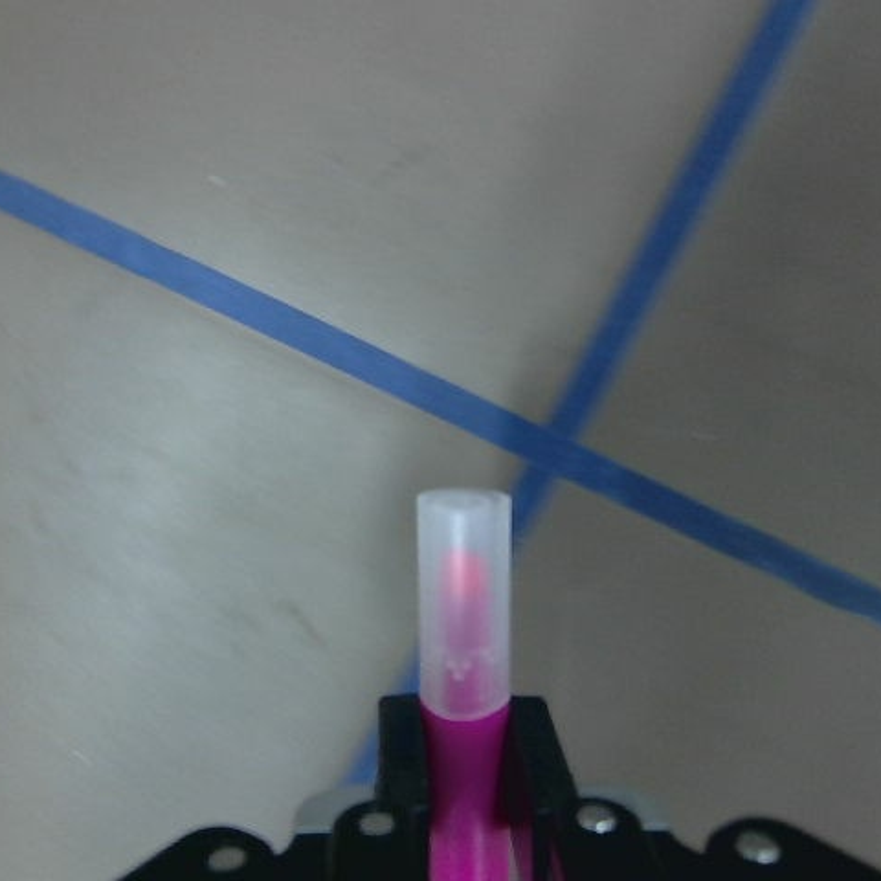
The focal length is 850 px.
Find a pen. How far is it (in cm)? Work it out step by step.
Pixel: (461, 522)
Endpoints: (421, 685), (509, 685)
Size in the image = 509 - 421 = 88 px
Real size ≈ 1.6 cm
Depth = focal length × real size / size in the image = 850 × 1.6 / 88 = 15.5 cm
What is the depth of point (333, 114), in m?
0.23
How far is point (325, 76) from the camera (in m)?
0.23
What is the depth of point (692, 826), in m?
0.26
